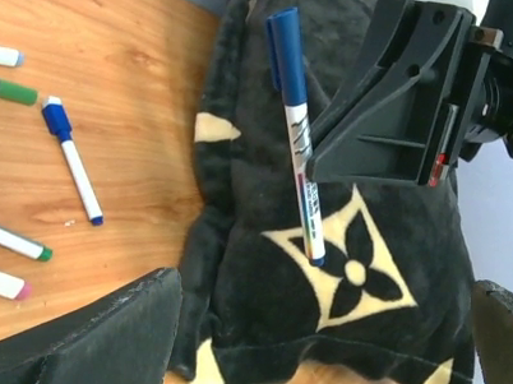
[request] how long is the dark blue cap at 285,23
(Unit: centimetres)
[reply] 4.0
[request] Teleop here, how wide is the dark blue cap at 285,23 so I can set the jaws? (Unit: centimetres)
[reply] 1.4
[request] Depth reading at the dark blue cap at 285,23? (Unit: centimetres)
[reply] 20.4
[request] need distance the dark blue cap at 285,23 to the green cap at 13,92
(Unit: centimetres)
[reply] 27.2
